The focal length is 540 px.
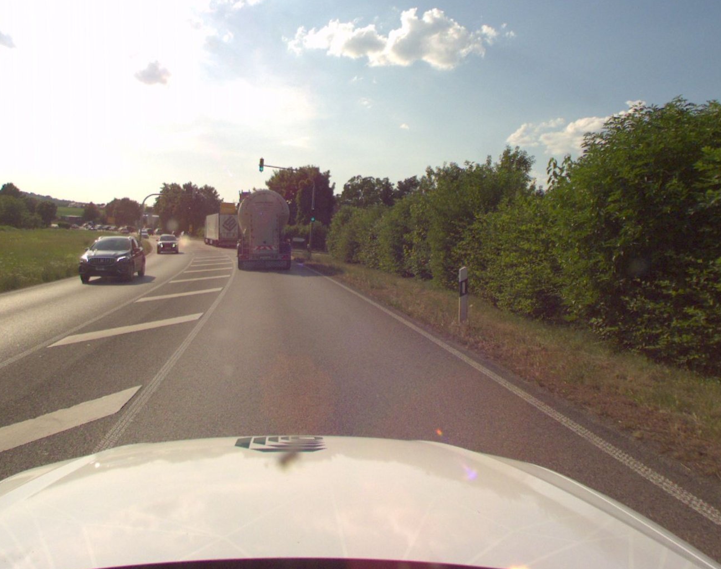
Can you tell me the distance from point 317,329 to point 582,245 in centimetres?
429

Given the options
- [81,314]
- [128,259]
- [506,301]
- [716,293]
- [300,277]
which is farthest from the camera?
[300,277]

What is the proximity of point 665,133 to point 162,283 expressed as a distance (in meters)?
14.3

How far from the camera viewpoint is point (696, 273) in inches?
270

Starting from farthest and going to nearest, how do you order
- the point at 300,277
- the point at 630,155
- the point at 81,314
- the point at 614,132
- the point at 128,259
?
the point at 300,277 > the point at 128,259 > the point at 81,314 > the point at 614,132 > the point at 630,155

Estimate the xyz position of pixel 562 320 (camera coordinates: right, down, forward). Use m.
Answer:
(3.41, 0.58, 10.25)

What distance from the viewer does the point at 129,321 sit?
9387 millimetres

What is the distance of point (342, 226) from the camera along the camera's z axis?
118ft

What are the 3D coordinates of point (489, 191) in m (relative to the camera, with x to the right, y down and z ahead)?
(3.49, -2.65, 15.87)

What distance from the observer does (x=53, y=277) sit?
18.9m

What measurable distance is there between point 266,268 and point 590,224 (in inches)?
753

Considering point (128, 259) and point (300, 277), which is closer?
point (128, 259)

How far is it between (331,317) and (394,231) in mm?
11920

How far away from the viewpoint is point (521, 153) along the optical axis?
80.4 ft

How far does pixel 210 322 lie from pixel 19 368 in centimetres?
394

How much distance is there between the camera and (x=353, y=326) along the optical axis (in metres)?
9.37

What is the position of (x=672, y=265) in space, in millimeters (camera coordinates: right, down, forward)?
(3990, -284, 7875)

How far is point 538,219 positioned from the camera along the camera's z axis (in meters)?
10.9

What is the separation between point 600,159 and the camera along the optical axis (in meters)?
8.57

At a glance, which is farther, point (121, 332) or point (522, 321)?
point (522, 321)

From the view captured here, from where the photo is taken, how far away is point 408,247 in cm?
2149

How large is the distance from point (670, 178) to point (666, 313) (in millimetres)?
1668

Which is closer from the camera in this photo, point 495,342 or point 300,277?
point 495,342
